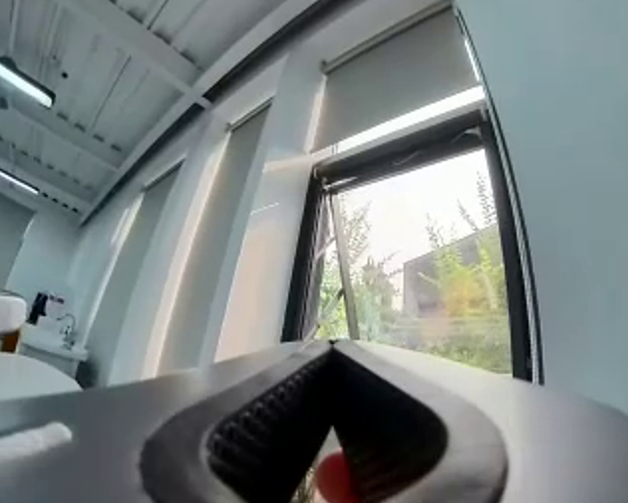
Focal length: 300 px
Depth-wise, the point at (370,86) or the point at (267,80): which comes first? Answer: the point at (370,86)
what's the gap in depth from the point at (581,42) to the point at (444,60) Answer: 20 inches
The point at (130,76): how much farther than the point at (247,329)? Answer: 45 inches
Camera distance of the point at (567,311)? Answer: 13 inches
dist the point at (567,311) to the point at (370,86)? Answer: 45 inches
